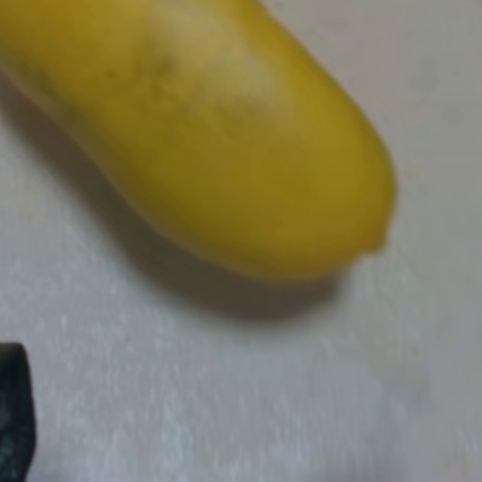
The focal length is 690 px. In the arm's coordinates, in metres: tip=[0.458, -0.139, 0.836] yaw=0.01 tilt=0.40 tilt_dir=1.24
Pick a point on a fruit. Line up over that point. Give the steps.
Fruit: pixel (212, 120)
Going straight down, the gripper lands at: (227, 303)
Offset right in the picture ≈ -0.010 m
Offset up in the picture ≈ 0.050 m
Picture right, in the arm's axes = (cos(yaw), sin(yaw)) = (cos(0.01), sin(0.01)) = (1.000, 0.010)
Picture up, in the arm's axes = (-sin(yaw), cos(yaw)) = (-0.010, 1.000)
Move = offset right × picture right + offset up × picture up = -0.010 × (1.000, 0.010) + 0.050 × (-0.010, 1.000) = (-0.011, 0.050) m
Target = tip + move = (0.458, -0.139) + (-0.011, 0.050) = (0.447, -0.089) m
Distance to move = √((-0.011)² + 0.050²) = 0.051 m
Already lined up (within 0.02 m)? 0.051 ≥ 0.02, so no
